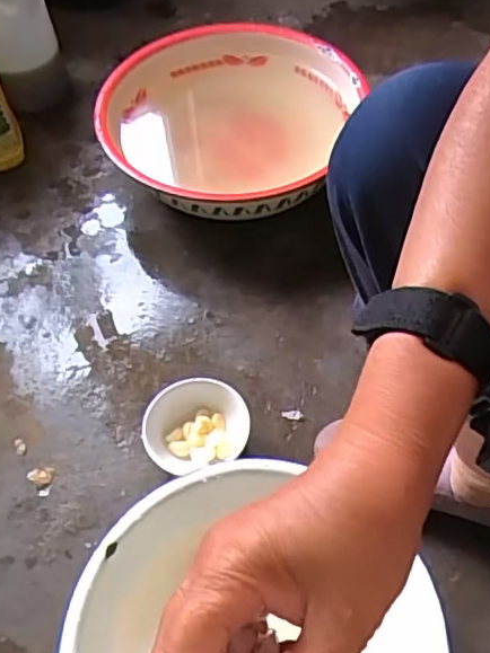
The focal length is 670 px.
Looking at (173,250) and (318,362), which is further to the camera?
(173,250)

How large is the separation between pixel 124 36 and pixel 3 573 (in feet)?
3.03

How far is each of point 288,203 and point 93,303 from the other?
0.899 feet

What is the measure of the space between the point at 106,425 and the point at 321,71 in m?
0.57

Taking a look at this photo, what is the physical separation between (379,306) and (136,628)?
0.42m

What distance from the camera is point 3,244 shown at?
2.975ft

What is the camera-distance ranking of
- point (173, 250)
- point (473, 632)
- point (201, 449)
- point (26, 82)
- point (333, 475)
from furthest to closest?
point (26, 82)
point (173, 250)
point (201, 449)
point (473, 632)
point (333, 475)

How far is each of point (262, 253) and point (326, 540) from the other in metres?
0.65

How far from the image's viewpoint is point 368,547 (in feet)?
0.76

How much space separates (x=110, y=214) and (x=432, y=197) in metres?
0.69

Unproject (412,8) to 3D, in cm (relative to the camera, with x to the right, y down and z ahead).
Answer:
(29.0, -55.1, 113.5)

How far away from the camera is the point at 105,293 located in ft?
2.75

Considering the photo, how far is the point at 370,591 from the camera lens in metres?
0.23

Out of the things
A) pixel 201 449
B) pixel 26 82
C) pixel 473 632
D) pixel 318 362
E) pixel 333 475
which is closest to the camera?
pixel 333 475

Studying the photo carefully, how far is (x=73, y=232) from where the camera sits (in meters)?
0.91

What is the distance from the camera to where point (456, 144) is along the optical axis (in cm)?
29.1

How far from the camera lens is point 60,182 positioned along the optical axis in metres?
0.96

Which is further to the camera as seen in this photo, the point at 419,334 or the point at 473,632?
the point at 473,632

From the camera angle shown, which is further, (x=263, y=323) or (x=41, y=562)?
(x=263, y=323)

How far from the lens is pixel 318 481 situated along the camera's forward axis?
24.4 centimetres

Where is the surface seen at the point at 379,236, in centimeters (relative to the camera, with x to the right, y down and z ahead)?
(7.7, -5.1, 37.6)

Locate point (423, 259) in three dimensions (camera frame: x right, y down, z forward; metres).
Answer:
(0.077, -0.028, 0.282)

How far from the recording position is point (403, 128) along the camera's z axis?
0.35m
